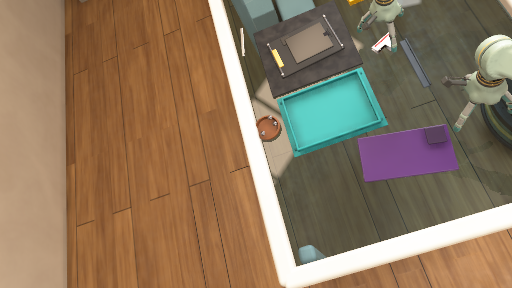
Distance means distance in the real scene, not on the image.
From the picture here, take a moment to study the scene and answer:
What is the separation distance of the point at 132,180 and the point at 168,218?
0.375 meters

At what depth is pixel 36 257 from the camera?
2068 mm

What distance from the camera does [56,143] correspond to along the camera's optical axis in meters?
2.540

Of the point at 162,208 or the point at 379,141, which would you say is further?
the point at 162,208

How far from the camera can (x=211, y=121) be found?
2338mm

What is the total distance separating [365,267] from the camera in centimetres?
106.2

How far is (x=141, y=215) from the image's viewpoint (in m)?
2.236

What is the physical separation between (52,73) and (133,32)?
655mm

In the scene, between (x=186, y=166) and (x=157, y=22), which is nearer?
(x=186, y=166)

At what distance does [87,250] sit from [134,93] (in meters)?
1.061

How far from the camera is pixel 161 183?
227.8 cm

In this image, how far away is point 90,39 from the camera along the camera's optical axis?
117.11 inches

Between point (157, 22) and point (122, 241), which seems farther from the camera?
point (157, 22)

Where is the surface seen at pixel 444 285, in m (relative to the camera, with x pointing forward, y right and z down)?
(1.648, 0.820, 0.616)

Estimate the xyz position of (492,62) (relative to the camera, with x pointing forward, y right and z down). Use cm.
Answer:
(80.9, 50.5, -17.4)

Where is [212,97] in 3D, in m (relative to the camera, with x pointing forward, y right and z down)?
(2.405, -0.276, -0.295)

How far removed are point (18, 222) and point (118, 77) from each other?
1.169m

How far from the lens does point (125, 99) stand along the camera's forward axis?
8.607ft

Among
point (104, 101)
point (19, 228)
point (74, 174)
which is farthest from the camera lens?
point (104, 101)

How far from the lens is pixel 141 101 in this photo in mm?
2572

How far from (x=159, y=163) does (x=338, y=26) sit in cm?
140.7

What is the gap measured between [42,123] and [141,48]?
845 mm

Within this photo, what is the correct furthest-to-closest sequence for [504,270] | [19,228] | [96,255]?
[96,255] > [19,228] > [504,270]
